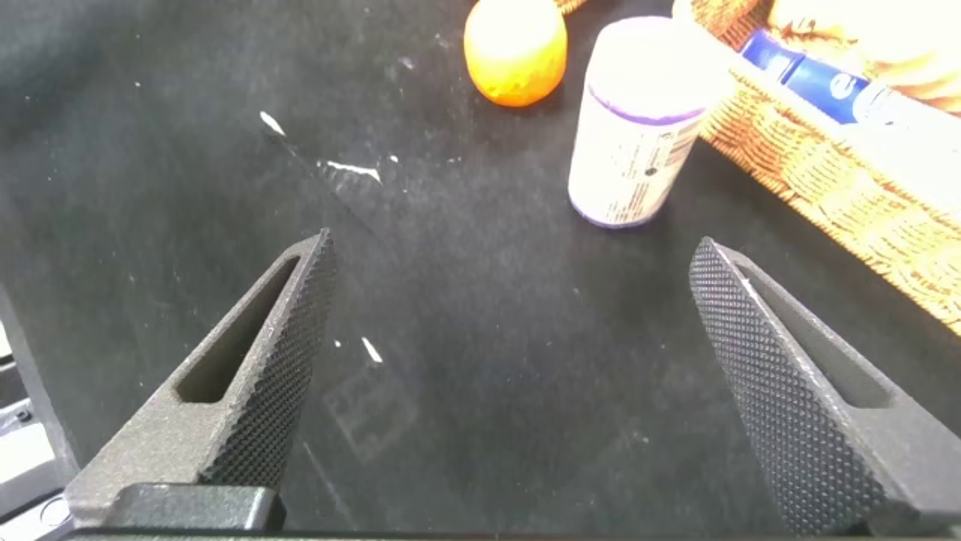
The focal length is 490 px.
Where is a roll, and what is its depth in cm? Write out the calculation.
Pixel: (638, 123)
Edges: (583, 98), (690, 149)
Size in the image = √((690 - 583)² + (149 - 98)²) = 119 px
Actual size ≈ 6.1 cm
Depth = focal length × actual size / size in the image = 490 × 6.1 / 119 = 25.1 cm
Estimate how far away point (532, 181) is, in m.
0.344
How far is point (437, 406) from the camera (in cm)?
29.4
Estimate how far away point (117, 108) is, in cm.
41.3
